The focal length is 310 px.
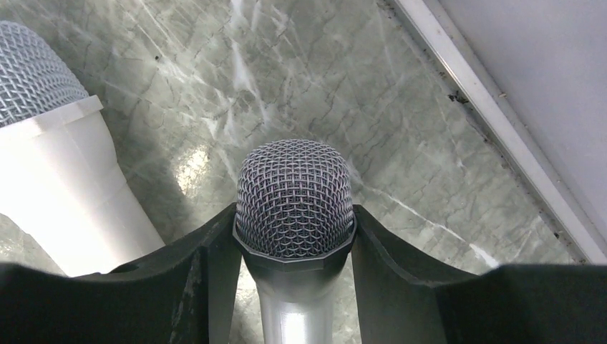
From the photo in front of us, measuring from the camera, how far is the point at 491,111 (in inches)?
6.21

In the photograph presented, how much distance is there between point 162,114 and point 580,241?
25.0 centimetres

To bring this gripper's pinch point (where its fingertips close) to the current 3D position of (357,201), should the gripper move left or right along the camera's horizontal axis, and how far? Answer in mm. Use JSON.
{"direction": "right", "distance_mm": 31}

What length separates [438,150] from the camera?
0.514ft

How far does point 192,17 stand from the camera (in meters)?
0.123

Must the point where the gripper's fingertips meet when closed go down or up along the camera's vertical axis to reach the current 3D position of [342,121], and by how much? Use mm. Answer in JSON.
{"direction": "up", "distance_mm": 42}

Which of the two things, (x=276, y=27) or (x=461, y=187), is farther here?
(x=461, y=187)

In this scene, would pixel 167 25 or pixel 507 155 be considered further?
pixel 507 155

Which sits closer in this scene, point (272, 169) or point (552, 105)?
point (272, 169)

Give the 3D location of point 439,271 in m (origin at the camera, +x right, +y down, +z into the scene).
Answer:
(0.029, 0.023, 0.069)

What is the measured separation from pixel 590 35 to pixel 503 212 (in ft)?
0.305

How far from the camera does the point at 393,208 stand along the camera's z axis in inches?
6.49

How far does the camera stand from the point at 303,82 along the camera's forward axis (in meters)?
0.137

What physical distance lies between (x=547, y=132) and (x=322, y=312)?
15.0cm

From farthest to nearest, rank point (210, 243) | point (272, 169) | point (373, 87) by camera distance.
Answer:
point (373, 87)
point (272, 169)
point (210, 243)

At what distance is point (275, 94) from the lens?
0.137 metres

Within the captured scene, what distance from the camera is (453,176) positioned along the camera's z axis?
0.163 meters

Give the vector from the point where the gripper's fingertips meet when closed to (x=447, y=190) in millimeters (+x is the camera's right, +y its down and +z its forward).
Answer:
(79, -8, 16)

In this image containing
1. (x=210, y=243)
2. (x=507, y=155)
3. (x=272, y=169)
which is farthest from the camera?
(x=507, y=155)

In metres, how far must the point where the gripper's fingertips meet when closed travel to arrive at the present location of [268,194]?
0.036

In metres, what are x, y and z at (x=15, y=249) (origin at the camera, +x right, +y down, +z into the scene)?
(-0.140, 0.037, 0.146)

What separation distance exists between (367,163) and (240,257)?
0.243 ft

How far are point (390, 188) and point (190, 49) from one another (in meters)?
0.113

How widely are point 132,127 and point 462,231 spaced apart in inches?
6.99

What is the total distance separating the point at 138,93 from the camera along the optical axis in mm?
130

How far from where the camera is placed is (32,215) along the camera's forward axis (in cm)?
10.1

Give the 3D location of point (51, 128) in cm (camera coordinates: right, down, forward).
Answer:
(-7.8, -1.3, 9.3)
